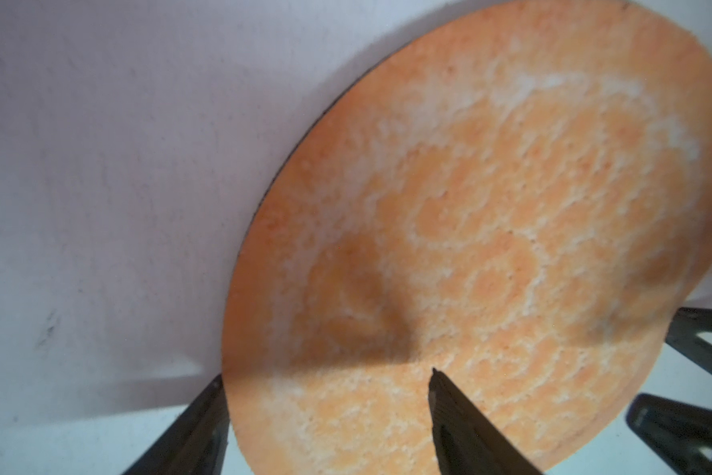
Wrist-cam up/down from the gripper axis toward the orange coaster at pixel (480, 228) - up
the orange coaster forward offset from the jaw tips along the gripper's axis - 0.6 in
